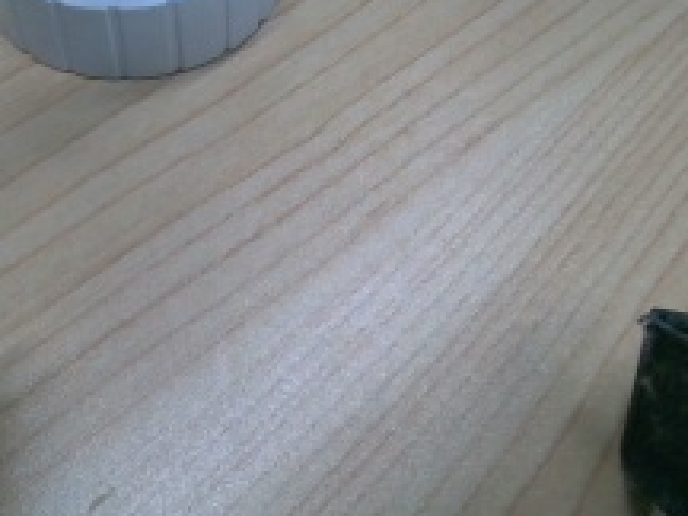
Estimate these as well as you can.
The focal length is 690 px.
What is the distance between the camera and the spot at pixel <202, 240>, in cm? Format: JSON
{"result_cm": 11.0}
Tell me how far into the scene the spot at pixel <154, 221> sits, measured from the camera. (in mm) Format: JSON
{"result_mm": 110}
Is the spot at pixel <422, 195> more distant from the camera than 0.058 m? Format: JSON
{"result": true}
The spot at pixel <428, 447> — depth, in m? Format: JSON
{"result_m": 0.098}
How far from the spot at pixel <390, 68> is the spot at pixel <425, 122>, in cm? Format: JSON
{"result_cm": 1.4}
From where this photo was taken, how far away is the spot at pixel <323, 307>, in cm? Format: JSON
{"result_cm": 10.7}
